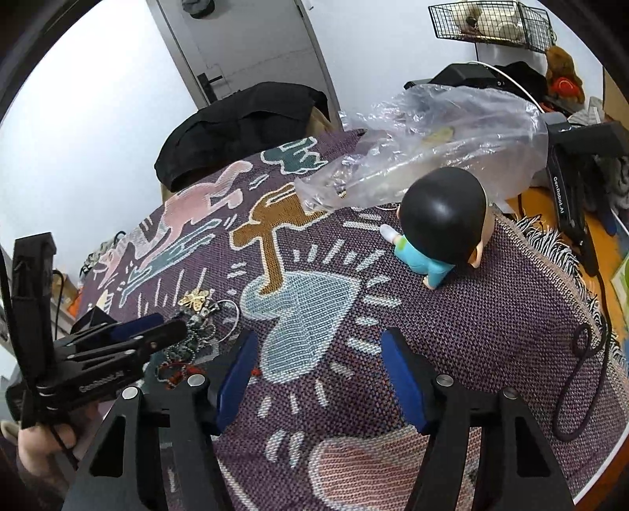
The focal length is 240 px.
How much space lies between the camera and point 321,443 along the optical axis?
0.396 feet

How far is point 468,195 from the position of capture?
114mm

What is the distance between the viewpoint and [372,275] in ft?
0.65

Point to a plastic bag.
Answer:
(444,141)

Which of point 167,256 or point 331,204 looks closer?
point 331,204

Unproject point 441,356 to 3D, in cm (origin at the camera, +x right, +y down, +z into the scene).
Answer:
(8.1, 5.7, 13.8)

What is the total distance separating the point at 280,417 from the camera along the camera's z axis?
0.477ft

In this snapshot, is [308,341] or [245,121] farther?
[245,121]

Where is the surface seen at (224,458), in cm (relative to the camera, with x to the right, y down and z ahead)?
(-6.9, 13.9, 12.9)

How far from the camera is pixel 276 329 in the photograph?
0.19 meters

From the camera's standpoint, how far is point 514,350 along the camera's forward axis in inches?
4.68

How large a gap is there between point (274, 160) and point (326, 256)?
260 mm

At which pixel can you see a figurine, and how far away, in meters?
(440, 223), 0.123 meters

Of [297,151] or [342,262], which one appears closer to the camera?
[342,262]

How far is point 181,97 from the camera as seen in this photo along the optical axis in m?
1.05

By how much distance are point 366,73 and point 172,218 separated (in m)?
1.13

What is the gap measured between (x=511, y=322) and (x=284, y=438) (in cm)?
17.6

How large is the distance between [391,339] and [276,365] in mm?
105

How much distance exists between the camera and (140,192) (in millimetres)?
1353
